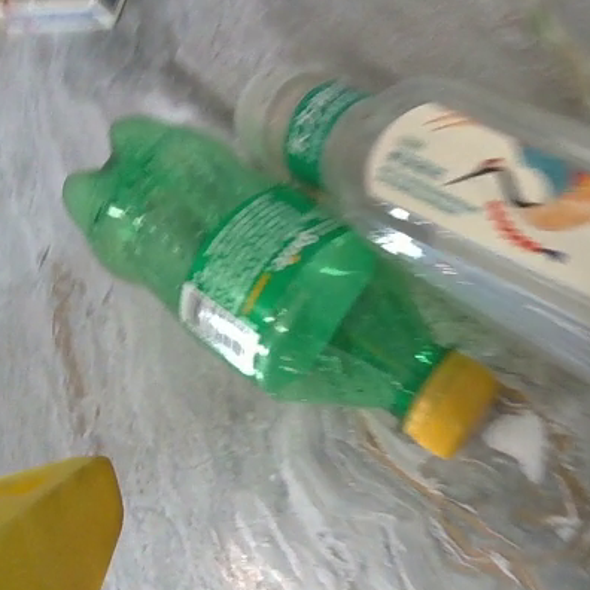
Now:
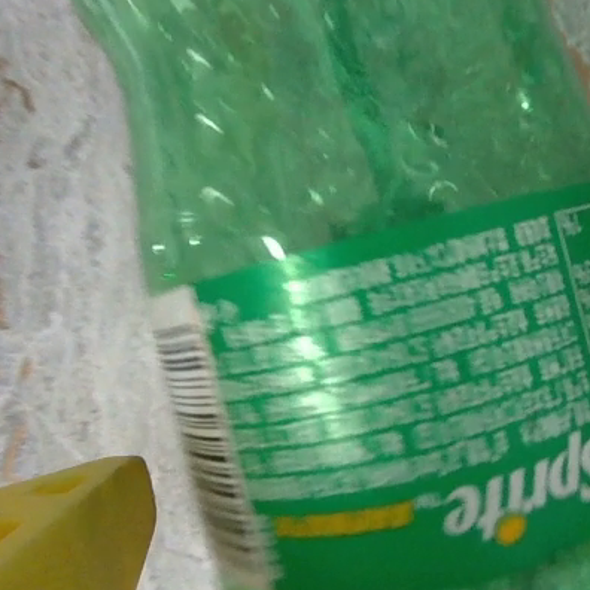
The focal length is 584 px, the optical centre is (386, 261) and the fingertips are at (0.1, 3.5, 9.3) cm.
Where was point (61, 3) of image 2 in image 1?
[89, 248]
